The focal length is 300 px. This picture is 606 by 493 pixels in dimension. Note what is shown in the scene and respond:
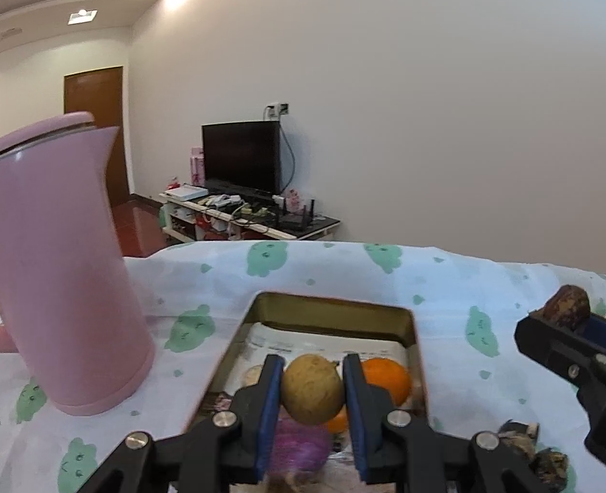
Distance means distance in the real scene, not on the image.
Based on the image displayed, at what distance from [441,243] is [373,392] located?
4.510ft

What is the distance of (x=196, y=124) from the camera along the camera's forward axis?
7.483ft

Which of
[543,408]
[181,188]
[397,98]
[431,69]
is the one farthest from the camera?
[181,188]

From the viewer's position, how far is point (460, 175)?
3.795 ft

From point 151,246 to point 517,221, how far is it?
2674mm

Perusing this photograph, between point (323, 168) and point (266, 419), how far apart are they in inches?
63.82

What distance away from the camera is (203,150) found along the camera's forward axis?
6.714 feet

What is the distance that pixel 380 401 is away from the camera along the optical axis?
8.1cm

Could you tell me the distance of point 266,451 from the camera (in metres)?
0.068

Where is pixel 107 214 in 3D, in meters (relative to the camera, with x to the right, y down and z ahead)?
(-0.162, -0.032, 0.206)

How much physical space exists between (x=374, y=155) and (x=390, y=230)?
0.393 m

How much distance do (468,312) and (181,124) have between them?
9.196 feet

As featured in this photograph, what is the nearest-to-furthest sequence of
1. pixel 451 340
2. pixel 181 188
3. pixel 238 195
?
pixel 451 340 < pixel 238 195 < pixel 181 188

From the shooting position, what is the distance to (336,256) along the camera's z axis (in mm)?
328

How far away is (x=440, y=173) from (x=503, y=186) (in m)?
0.298

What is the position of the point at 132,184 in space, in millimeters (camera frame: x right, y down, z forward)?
(-2448, -968, 3678)

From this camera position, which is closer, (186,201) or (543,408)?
(543,408)

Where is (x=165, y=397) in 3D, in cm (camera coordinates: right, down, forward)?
(-11.9, 12.3, 20.5)

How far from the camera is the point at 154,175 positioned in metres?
3.081

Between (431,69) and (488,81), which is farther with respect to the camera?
(431,69)

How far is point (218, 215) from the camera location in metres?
1.726

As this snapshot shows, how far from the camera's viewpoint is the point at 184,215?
213.6cm
